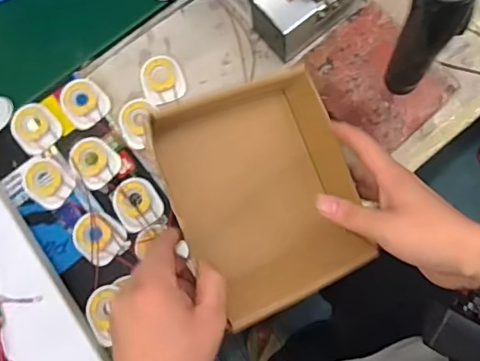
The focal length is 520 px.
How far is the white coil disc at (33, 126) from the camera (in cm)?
60.1
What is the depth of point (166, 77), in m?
0.614
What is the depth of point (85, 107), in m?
0.612
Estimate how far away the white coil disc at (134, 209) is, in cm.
58.5
